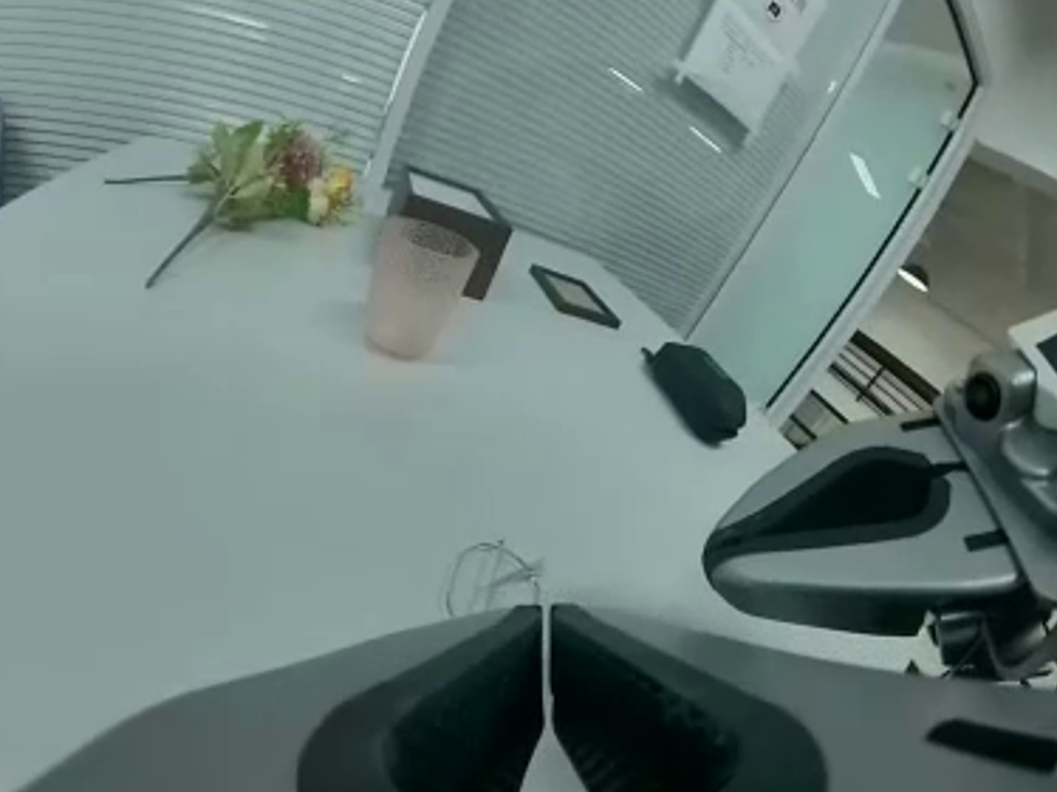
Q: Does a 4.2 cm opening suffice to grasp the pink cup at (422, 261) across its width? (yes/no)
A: no
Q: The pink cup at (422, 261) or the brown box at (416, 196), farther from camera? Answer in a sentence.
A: Given the pink cup at (422, 261) and the brown box at (416, 196), the farther one from the lens is the brown box.
